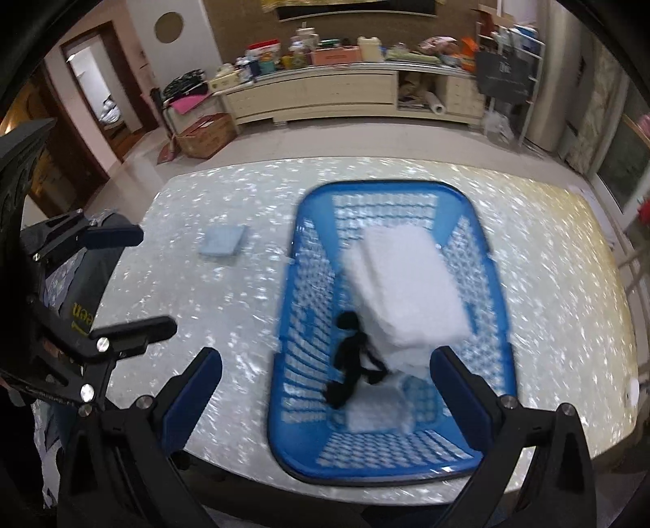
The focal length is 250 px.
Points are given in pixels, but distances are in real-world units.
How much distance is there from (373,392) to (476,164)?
4.558ft

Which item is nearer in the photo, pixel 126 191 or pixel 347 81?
pixel 347 81

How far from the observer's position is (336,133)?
4.449ft

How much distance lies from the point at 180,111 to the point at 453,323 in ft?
6.57

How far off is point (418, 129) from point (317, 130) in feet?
2.12

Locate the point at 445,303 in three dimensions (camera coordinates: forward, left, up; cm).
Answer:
(20.5, -10.8, -2.3)

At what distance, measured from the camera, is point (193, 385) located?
7.7cm

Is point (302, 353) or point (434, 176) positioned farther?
point (434, 176)

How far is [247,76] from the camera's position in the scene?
3.790 ft

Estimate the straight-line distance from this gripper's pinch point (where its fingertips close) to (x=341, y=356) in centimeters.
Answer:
14.7

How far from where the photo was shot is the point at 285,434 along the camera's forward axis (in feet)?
0.51

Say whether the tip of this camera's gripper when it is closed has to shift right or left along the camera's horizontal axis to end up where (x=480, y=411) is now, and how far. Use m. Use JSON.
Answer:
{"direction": "right", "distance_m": 0.049}

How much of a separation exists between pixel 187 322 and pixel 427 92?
194.0cm

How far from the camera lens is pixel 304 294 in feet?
0.80

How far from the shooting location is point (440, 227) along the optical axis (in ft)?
0.90

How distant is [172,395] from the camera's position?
2.62 inches

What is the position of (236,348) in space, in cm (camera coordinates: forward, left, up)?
(32.7, 12.6, -10.0)

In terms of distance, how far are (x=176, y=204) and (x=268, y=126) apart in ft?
4.51

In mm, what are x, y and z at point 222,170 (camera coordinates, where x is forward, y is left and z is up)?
(560, 267, 277)

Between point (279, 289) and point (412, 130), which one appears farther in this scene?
point (412, 130)

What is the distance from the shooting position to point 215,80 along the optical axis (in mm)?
1127

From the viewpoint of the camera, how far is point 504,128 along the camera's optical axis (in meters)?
1.18

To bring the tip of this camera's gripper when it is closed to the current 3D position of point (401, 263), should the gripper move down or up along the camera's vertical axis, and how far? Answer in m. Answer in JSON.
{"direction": "up", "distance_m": 0.050}

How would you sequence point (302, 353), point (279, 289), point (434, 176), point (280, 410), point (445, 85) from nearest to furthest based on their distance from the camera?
point (280, 410) < point (302, 353) < point (279, 289) < point (434, 176) < point (445, 85)

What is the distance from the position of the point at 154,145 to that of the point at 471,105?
3.03m

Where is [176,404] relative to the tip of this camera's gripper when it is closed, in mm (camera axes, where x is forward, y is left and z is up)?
(-65, 51, -6)

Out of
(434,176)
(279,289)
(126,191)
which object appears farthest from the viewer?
(126,191)
